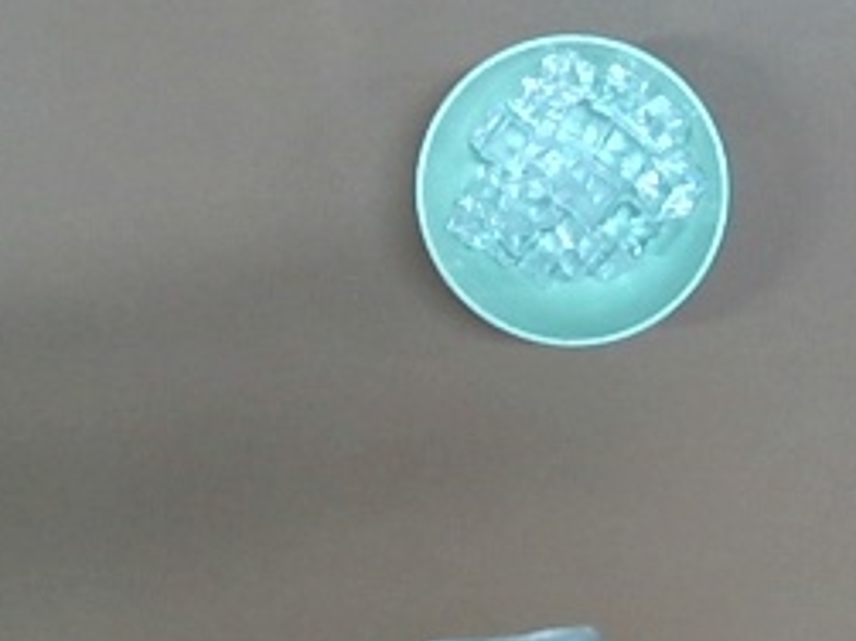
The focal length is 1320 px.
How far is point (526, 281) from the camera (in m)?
0.601
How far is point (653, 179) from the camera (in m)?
0.591
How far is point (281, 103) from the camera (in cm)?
61.2
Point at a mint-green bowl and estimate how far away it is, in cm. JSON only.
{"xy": [608, 308], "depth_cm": 59.6}
